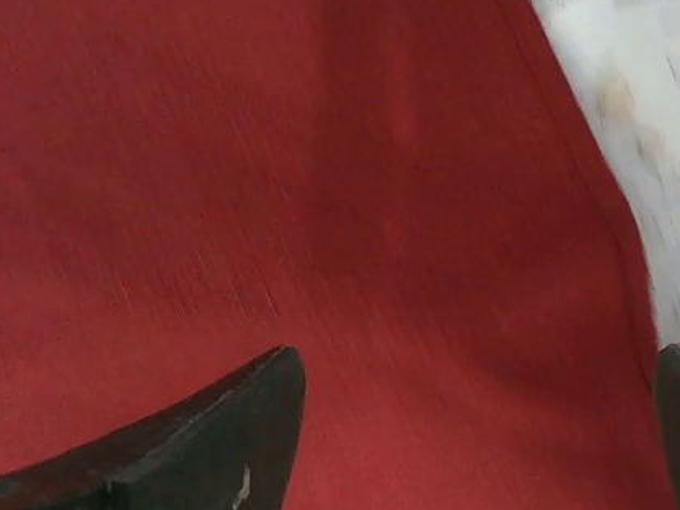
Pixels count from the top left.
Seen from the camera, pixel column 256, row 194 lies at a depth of 25.8 centimeters.
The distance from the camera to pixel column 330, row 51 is 23.6 centimeters.
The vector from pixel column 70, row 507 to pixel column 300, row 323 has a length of 19.4 centimeters.
